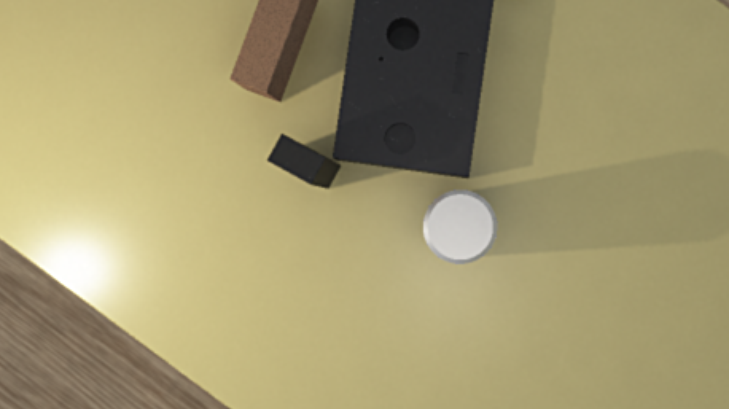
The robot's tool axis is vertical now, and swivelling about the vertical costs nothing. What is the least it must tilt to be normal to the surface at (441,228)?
0°.
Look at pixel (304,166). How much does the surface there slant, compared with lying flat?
0°.
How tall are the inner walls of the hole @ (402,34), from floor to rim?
39 mm.
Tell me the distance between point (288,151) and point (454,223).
161 mm.
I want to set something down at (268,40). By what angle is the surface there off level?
0°.
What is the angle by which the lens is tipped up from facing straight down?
5°.
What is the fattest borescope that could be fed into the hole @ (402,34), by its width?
33 mm.
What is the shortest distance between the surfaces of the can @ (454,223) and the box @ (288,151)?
102 mm.
